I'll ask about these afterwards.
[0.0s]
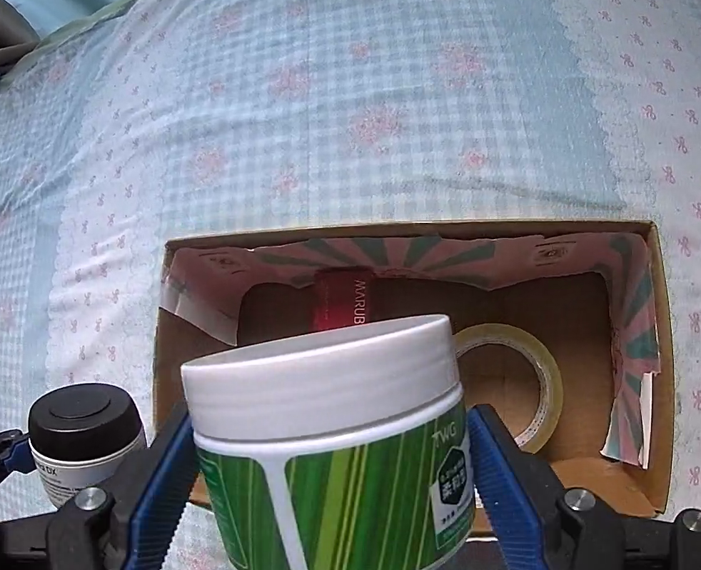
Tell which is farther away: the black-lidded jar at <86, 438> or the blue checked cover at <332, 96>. blue checked cover
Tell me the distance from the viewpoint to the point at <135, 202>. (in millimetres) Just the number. 431
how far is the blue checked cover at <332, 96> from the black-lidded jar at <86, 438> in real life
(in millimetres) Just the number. 350
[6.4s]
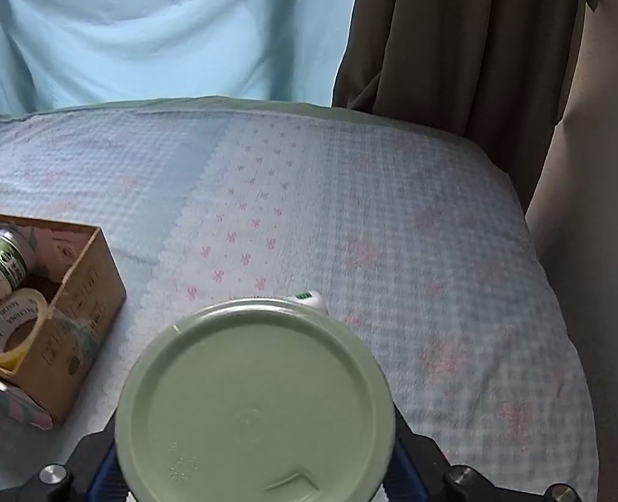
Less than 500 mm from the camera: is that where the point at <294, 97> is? no
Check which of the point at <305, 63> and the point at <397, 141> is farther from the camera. point at <305, 63>
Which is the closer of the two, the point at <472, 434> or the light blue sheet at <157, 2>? point at <472, 434>
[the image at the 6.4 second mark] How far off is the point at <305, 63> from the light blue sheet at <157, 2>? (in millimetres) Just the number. 429
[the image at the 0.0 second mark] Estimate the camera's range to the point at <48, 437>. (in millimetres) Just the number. 147
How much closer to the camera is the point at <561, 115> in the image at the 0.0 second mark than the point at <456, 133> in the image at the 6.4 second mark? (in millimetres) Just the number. 463
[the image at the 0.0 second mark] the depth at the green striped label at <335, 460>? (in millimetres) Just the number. 74
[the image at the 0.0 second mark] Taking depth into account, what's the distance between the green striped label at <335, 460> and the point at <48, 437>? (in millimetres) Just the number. 150
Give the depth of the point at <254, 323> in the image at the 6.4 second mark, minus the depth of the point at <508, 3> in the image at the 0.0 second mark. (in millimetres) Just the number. -258
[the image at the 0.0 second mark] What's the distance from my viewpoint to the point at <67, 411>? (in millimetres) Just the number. 161
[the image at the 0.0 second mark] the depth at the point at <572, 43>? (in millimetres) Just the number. 330
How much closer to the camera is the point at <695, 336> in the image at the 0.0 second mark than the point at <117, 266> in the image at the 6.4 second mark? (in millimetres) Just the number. 143
